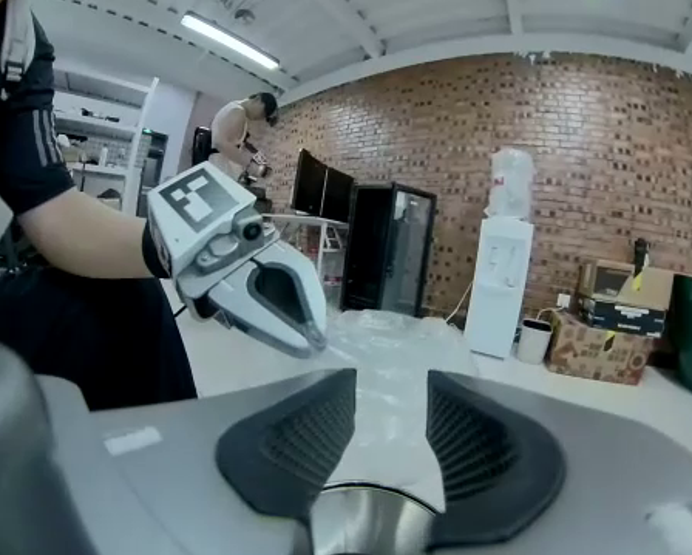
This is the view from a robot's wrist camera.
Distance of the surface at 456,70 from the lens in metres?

1.49 m

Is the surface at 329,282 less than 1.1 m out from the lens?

No

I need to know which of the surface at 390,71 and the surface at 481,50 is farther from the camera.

The surface at 390,71

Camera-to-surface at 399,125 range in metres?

1.89 m

